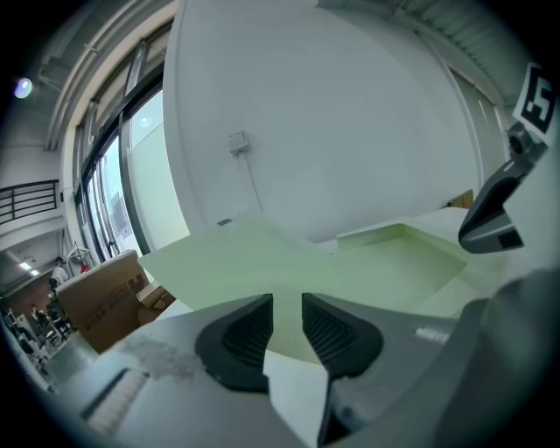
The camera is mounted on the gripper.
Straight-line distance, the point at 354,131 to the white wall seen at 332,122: 11 cm.
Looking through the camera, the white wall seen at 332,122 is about 46 cm away.
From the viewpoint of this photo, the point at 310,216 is 56 cm away.
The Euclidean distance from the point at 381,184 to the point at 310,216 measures 38 cm.
